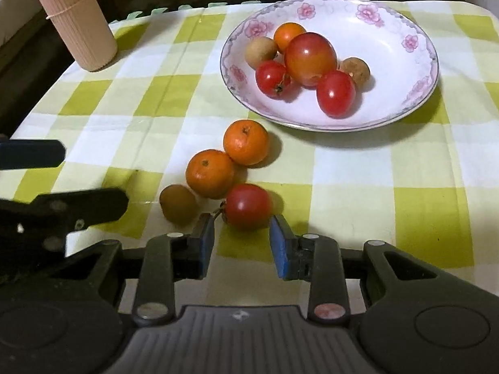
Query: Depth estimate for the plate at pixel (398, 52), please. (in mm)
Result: about 239 mm
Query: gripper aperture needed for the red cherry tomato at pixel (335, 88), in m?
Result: about 0.029 m
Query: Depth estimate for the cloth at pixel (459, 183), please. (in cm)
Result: about 17.1 cm
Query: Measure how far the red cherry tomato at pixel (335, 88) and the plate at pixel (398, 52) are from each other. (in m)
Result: about 0.096 m
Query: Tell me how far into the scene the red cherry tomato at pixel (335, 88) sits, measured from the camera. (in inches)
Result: about 8.1 in
